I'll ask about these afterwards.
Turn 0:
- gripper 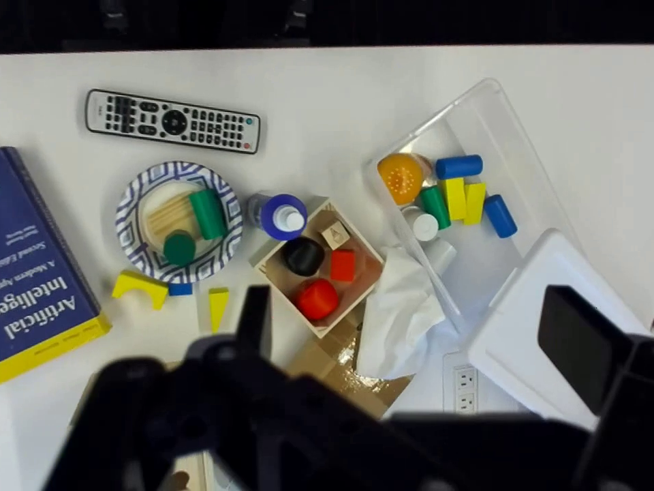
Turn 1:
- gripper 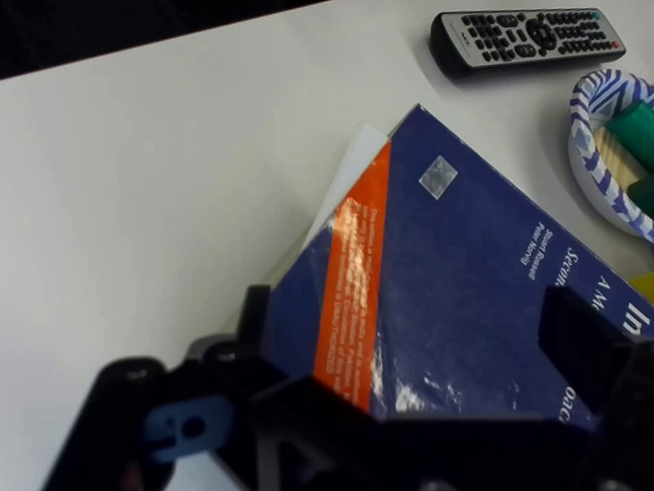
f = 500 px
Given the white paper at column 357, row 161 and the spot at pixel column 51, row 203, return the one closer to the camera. the spot at pixel column 51, row 203
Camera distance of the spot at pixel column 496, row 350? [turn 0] approx. 67.3 centimeters
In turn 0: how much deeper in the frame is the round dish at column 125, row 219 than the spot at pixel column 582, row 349 approx. 46.1 centimeters
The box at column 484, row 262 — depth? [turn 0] approx. 78.7 centimeters
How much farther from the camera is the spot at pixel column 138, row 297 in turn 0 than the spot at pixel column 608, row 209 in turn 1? 30.5 centimeters
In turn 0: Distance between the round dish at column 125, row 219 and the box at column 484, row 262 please approx. 52.7 centimeters
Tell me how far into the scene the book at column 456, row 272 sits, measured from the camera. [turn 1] approx. 23.4 centimeters
